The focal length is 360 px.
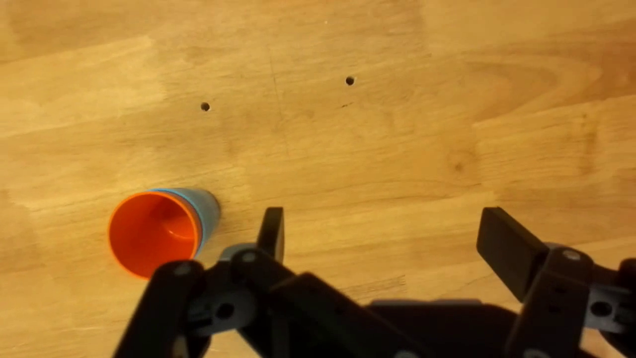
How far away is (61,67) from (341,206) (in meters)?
0.347

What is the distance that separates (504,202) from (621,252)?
140 mm

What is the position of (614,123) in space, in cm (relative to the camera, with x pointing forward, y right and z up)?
(38.4, 31.2, 6.1)

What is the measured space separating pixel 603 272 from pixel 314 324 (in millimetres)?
98

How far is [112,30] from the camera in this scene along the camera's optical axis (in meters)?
0.397

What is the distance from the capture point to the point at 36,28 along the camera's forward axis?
1.317 feet

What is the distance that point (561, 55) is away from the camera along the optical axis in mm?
379

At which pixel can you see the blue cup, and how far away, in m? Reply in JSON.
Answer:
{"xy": [208, 208], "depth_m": 0.368}

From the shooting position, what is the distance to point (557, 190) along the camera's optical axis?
395 millimetres

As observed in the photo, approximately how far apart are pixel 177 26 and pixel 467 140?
336 millimetres

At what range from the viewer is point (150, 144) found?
0.409 meters

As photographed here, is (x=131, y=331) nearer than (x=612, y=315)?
Yes

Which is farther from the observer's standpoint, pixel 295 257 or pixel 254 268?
pixel 295 257

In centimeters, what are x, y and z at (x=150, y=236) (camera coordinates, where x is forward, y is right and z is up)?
(36.8, -17.0, -5.6)

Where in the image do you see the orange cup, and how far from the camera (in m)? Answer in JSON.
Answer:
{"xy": [149, 239], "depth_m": 0.363}

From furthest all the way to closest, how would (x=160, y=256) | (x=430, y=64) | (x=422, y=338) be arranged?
(x=430, y=64)
(x=160, y=256)
(x=422, y=338)

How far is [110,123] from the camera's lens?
0.409 m

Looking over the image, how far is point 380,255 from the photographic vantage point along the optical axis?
16.21 inches

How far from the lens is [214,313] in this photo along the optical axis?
11.1 cm
